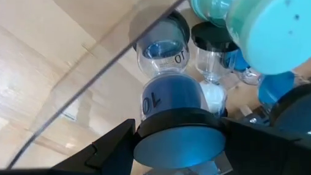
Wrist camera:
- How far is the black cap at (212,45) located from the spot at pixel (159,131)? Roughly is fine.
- I get 4 inches.
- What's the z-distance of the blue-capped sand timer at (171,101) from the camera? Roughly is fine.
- Roughly 4 inches from the viewpoint.
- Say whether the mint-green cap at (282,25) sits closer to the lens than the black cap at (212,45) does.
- yes
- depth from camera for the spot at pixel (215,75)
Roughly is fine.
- About 6 inches from the camera.
